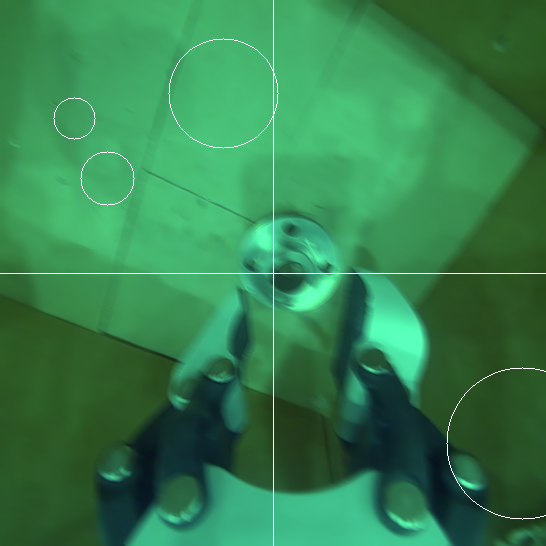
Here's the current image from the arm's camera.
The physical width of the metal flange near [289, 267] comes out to 53 mm.
